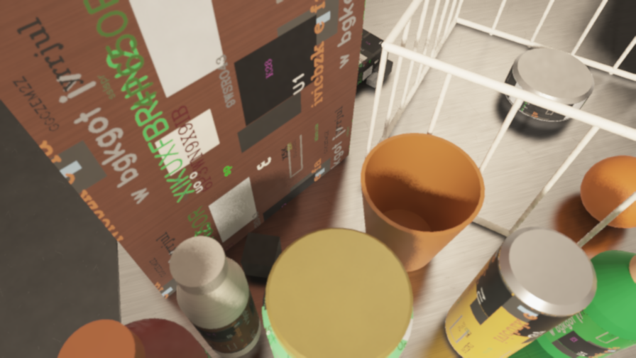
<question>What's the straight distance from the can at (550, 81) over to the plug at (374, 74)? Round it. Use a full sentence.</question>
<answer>The straight-line distance between the can at (550, 81) and the plug at (374, 74) is 18 centimeters.</answer>
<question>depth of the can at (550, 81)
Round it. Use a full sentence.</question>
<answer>The can at (550, 81) appears at a camera distance of 47 centimeters.</answer>
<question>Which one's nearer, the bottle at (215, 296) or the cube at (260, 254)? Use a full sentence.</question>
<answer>Between the bottle at (215, 296) and the cube at (260, 254), the one that comes first in depth is the bottle.</answer>
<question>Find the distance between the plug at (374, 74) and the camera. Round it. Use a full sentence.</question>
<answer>The camera sees the plug at (374, 74) at a depth of 51 centimeters.</answer>
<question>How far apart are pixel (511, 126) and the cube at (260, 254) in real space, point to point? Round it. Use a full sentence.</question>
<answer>From pixel (511, 126) to the cube at (260, 254) it is 30 centimeters.</answer>
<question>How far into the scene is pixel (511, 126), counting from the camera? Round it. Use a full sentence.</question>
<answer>The depth at pixel (511, 126) is 48 centimeters.</answer>
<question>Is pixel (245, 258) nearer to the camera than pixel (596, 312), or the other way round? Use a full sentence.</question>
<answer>Of pixel (596, 312) and pixel (245, 258), the camera is closer to pixel (596, 312).</answer>
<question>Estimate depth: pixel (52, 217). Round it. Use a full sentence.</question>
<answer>The distance between the lens and pixel (52, 217) is 113 centimeters.</answer>
